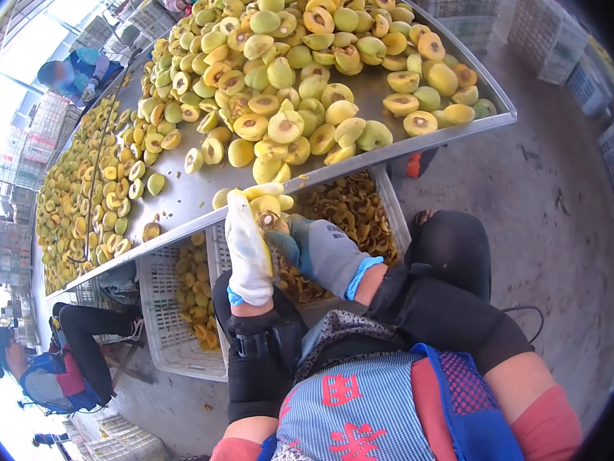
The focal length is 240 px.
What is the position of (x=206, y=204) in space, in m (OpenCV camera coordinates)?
(-0.214, -0.055, 0.468)

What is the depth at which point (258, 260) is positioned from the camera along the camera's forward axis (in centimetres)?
27.6

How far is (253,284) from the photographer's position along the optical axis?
0.929 feet

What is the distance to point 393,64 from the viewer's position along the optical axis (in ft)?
1.21

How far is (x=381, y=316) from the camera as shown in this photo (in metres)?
0.26

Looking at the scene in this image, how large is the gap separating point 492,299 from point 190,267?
110.7 centimetres

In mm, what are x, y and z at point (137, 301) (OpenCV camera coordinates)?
(-687, 294, 752)

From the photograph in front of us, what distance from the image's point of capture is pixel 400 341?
32.8 cm

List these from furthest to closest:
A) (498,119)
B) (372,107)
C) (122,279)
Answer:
1. (122,279)
2. (372,107)
3. (498,119)

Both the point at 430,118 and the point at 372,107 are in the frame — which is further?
the point at 372,107

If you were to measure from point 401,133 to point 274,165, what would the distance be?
0.25 meters

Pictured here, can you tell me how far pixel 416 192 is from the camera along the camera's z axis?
0.74 meters

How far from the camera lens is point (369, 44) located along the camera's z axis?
1.134 ft

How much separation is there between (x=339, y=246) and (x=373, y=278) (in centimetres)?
5.9

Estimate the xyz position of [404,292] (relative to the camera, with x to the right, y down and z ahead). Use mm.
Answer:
(114, 72, 251)

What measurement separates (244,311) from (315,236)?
0.13 metres

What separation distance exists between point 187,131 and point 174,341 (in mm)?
740

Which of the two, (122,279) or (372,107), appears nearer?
(372,107)

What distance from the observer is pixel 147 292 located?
2.191 ft

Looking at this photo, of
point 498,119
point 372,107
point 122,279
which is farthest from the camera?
point 122,279

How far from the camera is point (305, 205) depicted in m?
0.69

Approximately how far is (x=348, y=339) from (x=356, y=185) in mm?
436
